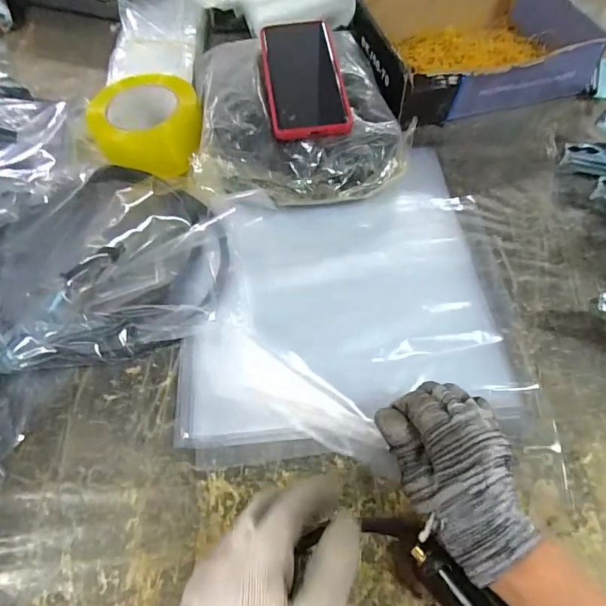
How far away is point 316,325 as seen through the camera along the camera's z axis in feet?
1.350

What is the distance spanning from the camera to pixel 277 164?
44.2 cm

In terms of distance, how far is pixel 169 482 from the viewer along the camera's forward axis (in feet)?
1.117

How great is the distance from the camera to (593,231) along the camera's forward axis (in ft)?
1.467

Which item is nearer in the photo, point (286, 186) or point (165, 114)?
point (286, 186)

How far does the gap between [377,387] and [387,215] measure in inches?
7.67

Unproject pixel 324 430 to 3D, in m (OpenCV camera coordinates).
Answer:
(0.017, 0.099, 0.350)

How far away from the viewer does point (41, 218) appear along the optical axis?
0.418m

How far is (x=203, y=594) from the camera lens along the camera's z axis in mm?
256

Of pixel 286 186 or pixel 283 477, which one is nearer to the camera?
pixel 283 477

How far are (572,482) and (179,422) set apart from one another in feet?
0.986

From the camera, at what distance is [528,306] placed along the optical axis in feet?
1.337

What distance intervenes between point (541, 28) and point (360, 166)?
38.2cm

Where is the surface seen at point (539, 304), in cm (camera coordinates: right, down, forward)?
(21.4, 0.2, 40.9)

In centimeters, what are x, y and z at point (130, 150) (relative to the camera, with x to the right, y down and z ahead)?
(-18.7, -16.5, 48.9)

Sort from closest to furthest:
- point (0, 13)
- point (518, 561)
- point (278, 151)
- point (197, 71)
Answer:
1. point (518, 561)
2. point (278, 151)
3. point (197, 71)
4. point (0, 13)

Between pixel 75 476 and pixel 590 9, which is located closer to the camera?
pixel 75 476

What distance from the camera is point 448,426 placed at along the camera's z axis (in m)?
0.290

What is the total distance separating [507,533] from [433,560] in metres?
0.051

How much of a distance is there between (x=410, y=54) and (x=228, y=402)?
50.3 centimetres

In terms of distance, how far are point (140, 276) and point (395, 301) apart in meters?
0.240

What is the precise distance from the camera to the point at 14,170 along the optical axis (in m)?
0.369

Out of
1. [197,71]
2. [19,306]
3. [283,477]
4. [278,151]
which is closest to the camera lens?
[283,477]
